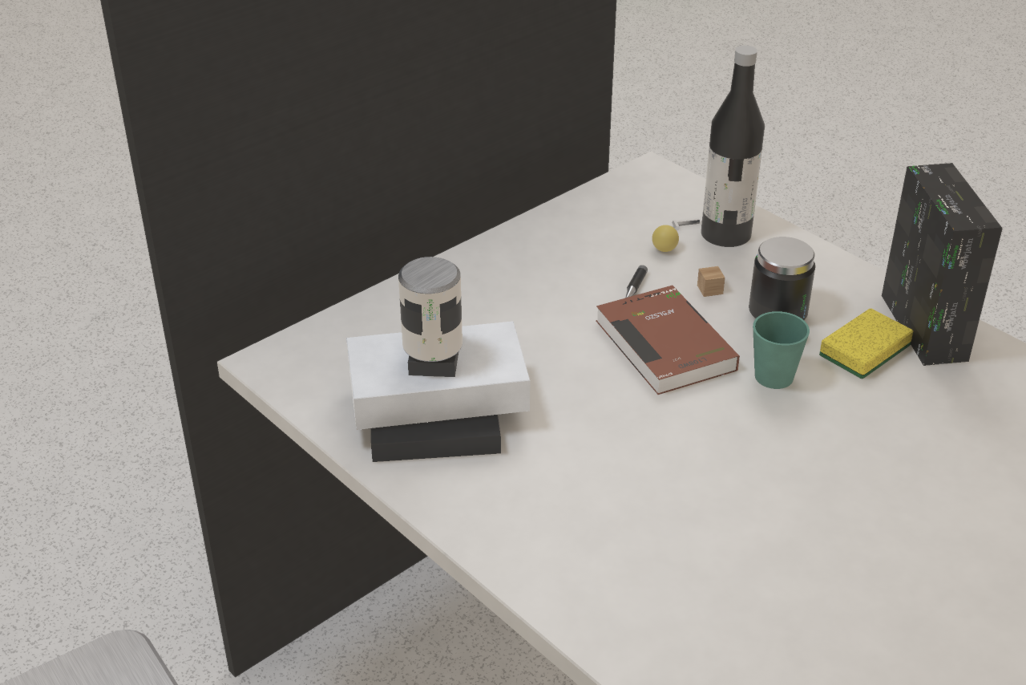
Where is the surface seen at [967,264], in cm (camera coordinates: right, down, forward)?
(57.4, -9.9, 176.1)

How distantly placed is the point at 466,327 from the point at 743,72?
1.769 ft

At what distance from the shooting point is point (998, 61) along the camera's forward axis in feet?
13.848

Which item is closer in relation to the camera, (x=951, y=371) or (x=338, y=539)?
(x=951, y=371)

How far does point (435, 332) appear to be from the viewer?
166.7 cm

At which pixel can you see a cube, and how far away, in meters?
(711, 281), 1.967 meters

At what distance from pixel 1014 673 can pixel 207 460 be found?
3.874ft

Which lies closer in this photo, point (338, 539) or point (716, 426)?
point (716, 426)

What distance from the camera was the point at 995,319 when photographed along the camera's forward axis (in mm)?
3183

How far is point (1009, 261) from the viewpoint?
3371mm

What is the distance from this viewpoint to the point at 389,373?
1717mm

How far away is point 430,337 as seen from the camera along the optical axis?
1671 millimetres

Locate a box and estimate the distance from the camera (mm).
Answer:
(940, 262), 1773 mm

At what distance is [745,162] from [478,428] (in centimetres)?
59.5

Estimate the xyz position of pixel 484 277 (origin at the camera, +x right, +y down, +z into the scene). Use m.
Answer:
(-0.041, -0.093, 2.019)

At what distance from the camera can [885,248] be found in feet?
11.205

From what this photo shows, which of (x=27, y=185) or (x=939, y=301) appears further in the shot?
(x=27, y=185)

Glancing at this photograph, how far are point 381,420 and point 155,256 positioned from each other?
404mm

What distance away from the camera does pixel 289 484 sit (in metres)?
2.242
